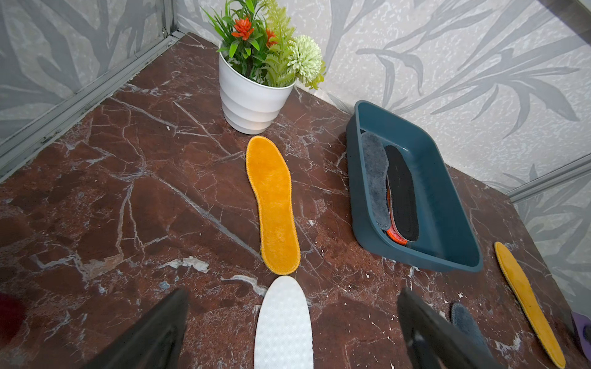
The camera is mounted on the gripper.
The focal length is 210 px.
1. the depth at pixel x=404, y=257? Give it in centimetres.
Approximately 33.2 centimetres
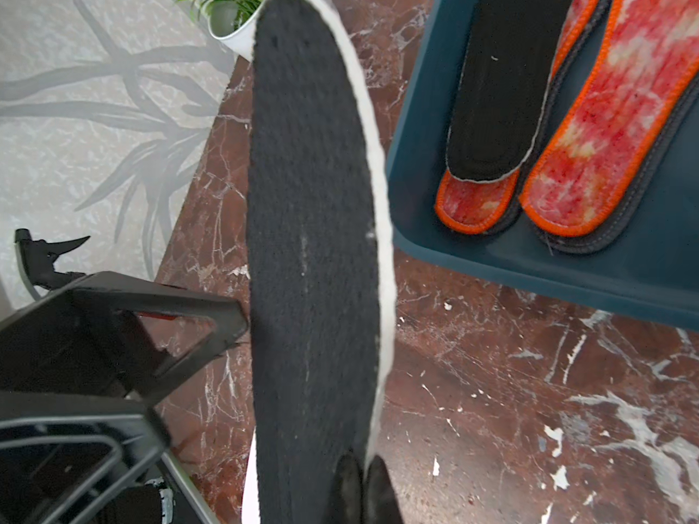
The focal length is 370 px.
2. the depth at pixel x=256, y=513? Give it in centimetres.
Approximately 36.0 centimetres
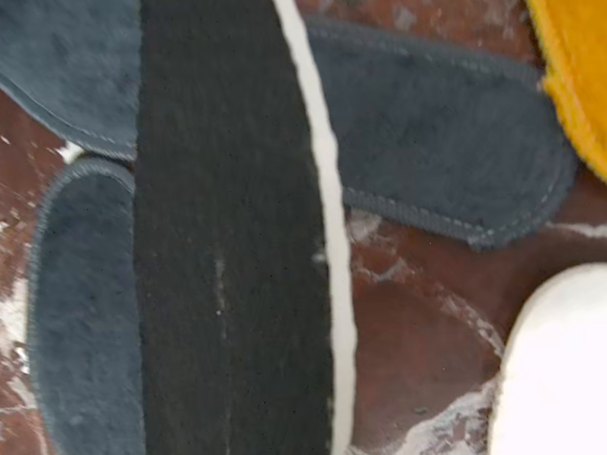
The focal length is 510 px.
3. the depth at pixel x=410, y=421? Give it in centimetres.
Approximately 19.0 centimetres
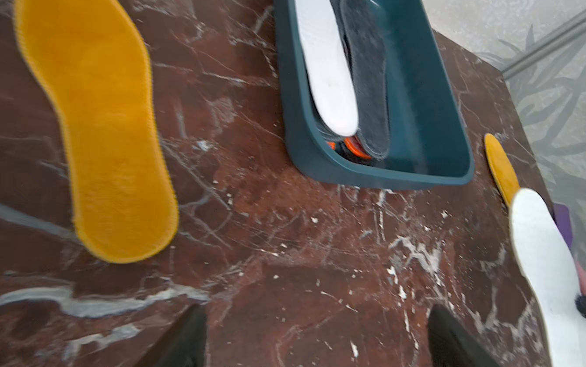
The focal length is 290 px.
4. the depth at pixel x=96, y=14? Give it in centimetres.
Approximately 25.0 centimetres
